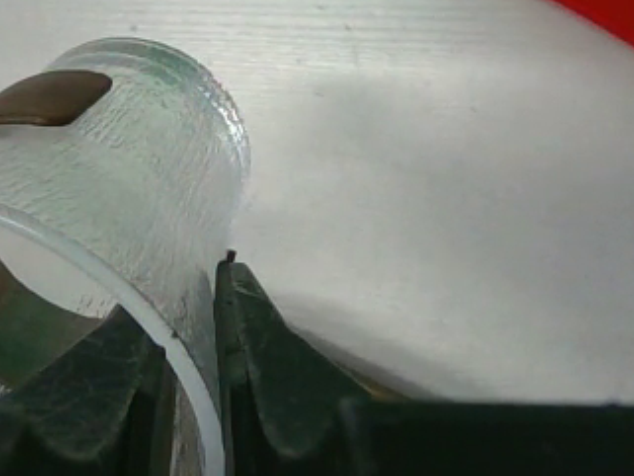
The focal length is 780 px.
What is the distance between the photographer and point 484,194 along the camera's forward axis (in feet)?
1.152

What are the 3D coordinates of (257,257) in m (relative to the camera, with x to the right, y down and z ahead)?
(-0.029, 0.009, 0.378)

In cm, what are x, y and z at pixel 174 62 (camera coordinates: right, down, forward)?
(-3.4, -4.2, 18.2)

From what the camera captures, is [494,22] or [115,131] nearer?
[115,131]

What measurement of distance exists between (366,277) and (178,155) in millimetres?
225

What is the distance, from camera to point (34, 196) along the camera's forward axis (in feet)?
0.353

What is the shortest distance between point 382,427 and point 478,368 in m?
0.342

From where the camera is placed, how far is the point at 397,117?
13.89 inches

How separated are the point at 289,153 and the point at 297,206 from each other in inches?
1.00

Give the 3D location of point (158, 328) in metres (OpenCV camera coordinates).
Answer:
(-0.021, 0.012, 0.104)

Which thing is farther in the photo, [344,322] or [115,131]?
[344,322]

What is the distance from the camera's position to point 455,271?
1.181 ft

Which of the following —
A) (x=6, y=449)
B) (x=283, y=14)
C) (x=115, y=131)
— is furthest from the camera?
(x=283, y=14)

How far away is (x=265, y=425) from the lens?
7.3cm

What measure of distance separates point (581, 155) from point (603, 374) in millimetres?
94

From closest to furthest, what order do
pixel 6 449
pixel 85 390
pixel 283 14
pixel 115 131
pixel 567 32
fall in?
1. pixel 6 449
2. pixel 85 390
3. pixel 115 131
4. pixel 567 32
5. pixel 283 14

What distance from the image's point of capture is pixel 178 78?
0.578 ft

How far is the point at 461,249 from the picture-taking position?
35.8 cm

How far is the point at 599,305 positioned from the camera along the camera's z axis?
0.350 m

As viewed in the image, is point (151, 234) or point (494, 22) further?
point (494, 22)

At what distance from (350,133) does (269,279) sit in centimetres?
8.0

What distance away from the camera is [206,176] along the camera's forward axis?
0.159m

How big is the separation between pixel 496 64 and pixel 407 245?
0.088 meters
